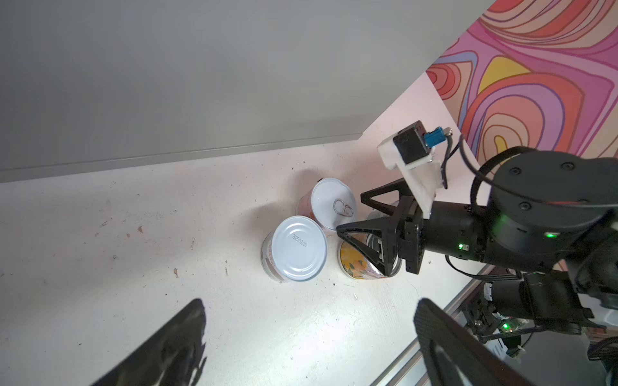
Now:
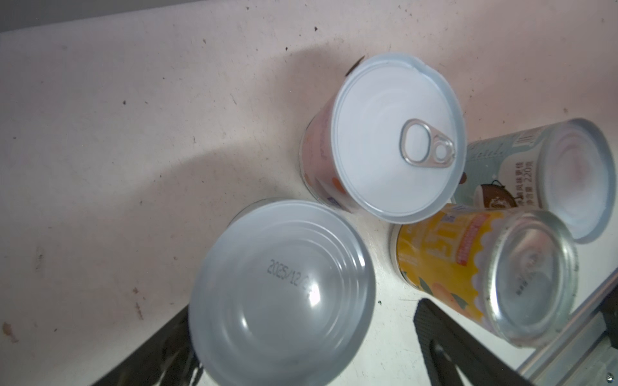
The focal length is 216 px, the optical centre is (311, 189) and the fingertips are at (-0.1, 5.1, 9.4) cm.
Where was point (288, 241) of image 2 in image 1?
[299, 229]
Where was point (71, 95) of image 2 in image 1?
[213, 181]
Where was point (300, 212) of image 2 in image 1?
[302, 220]
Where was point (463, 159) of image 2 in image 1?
[356, 214]
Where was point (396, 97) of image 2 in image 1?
[332, 191]
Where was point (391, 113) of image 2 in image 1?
[331, 196]
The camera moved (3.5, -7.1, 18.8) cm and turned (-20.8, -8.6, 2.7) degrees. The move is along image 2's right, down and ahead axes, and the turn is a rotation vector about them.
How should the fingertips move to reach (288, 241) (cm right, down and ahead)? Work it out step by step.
Match in image 1: (299, 229)
Lens distortion: small
Corrected for the turn = (299, 229) rotated by (20.8, 8.6, -2.7) degrees = (332, 149)
Disparity in y = 149 - 241 = -92 px
Pixels from centre = 149 - 189 = -40 px
Depth = (focal length × move down - pixels from centre × move ahead) / disparity = (216 × (-7.1) - (-40) × 18.8) / (-92) = (-1533.6 - (-752)) / (-92) = -781.6 / (-92) = 8.5 cm
Right of the camera = (x - centre x) × depth / focal length = (288 - 311) × 8.5 / 216 = -0.9 cm
Down from the camera = (y - centre y) × depth / focal length = (241 - 189) × 8.5 / 216 = 2.0 cm
Offset = (right, down, depth) - fingertips = (-0.9, 2.0, 8.5) - (-0.1, 5.1, 9.4) = (-0.8, -3.1, -0.9) cm
Is that point where the fingertips would close? no
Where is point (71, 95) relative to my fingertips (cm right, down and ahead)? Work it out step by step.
Match in image 1: (213, 181)
Lens distortion: small
Corrected for the turn = (213, 181) rotated by (20.8, 8.6, -2.7) degrees = (242, 105)
Disparity in x = 242 - 71 = 171 px
Pixels from centre = 242 - 311 = -69 px
Depth = (focal length × move right - pixels from centre × move ahead) / disparity = (216 × 3.5 - (-69) × 18.8) / 171 = (756 - (-1297.2)) / 171 = 2053.2 / 171 = 12.0 cm
Right of the camera ≈ -13.4 cm
Down from the camera ≈ -4.9 cm
Offset = (right, down, depth) - fingertips = (-13.4, -4.9, 12.0) - (-0.1, 5.1, 9.4) = (-13.3, -10.0, 2.6) cm
Is that point where the fingertips would close? no
